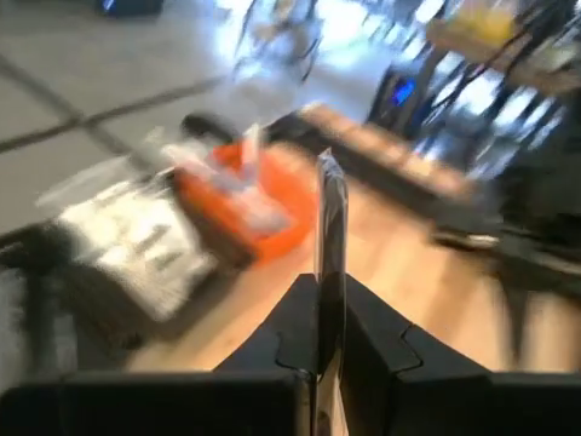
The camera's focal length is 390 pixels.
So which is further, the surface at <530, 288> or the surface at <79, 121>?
surface at <79, 121>

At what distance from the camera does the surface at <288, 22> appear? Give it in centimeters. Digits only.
314.0

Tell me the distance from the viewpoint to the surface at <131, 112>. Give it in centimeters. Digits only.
229.4

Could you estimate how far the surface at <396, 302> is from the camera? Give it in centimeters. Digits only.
44.0

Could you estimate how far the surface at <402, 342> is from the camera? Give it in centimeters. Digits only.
6.7

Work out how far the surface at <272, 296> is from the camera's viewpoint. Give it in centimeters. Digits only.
40.7

